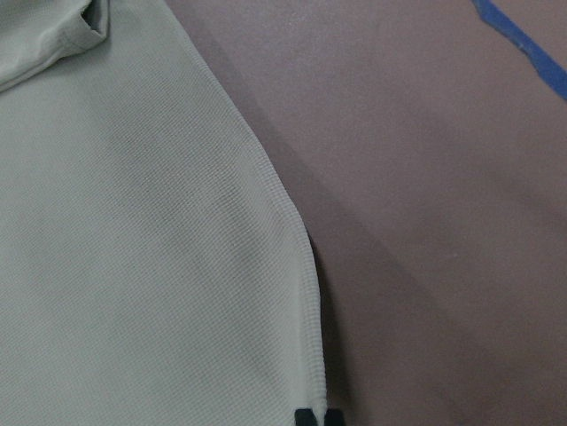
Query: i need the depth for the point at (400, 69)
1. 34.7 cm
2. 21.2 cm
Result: 2
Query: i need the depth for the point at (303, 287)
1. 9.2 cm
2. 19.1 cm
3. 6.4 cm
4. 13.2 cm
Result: 2
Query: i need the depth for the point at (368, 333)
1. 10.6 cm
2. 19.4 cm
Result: 2
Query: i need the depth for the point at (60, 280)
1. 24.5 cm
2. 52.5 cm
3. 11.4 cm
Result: 1
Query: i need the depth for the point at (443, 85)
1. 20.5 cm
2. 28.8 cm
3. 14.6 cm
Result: 1
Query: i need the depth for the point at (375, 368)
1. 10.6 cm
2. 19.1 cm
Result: 2
